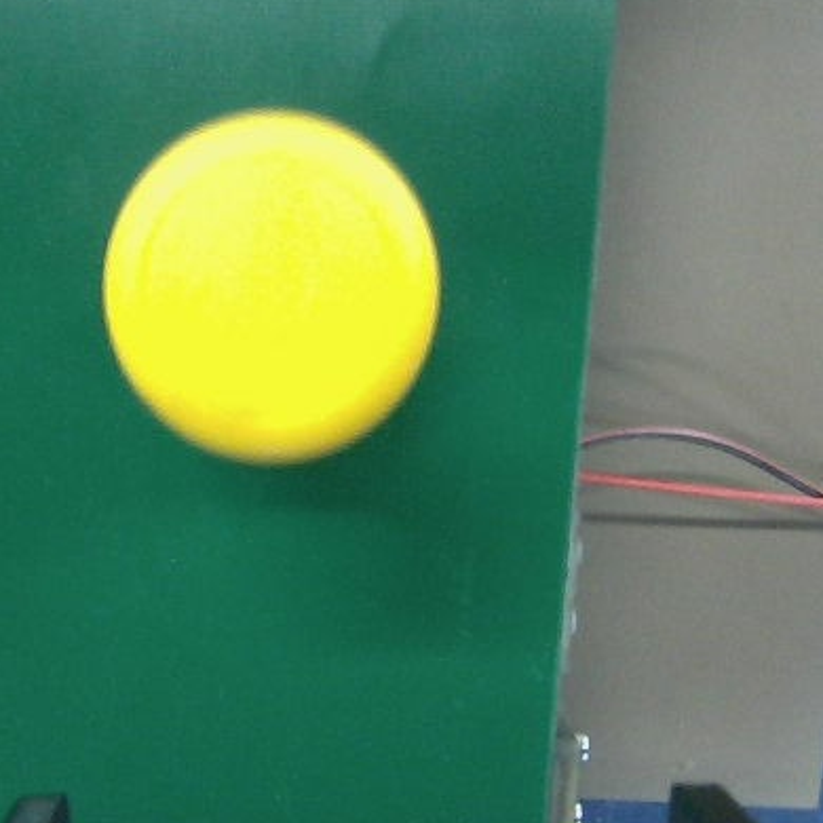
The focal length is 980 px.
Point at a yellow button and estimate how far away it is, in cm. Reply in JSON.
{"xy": [271, 262], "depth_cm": 14.2}
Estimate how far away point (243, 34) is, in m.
0.179
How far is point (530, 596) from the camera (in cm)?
18.9
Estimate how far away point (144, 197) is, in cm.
14.8
